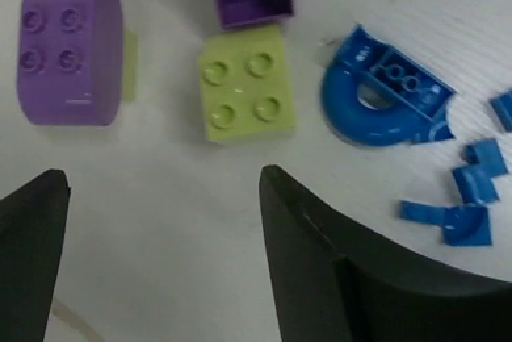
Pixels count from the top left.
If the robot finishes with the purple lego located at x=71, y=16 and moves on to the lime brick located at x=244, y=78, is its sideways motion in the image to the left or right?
right
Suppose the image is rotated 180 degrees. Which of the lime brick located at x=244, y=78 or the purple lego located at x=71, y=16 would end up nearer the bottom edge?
the purple lego
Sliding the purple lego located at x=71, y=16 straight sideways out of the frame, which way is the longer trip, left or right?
right
